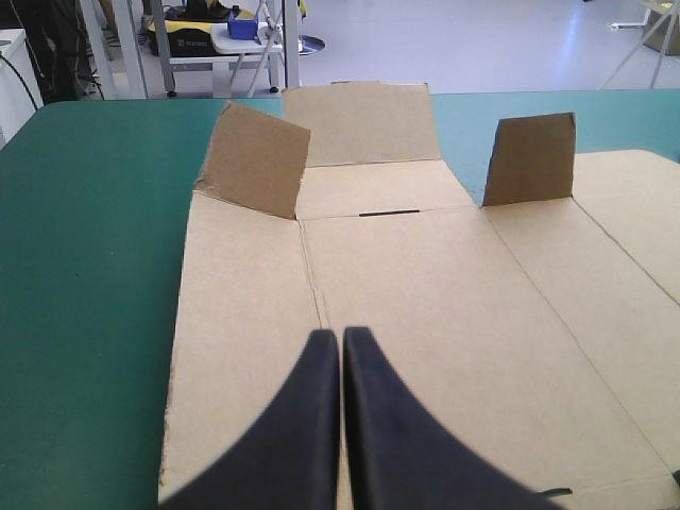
| the spot at (451, 411) camera distance | 33 centimetres |
| deeper of the spot at (412, 153) and the spot at (122, 470) | The spot at (412, 153) |
| distance the spot at (71, 182) to the spot at (122, 470) | 35 centimetres |
| the spot at (591, 29) depth value | 356 centimetres |
| range to the spot at (359, 207) | 52 centimetres |
| the spot at (530, 174) distance from lens | 52 centimetres |
| depth at the spot at (71, 182) | 55 centimetres |
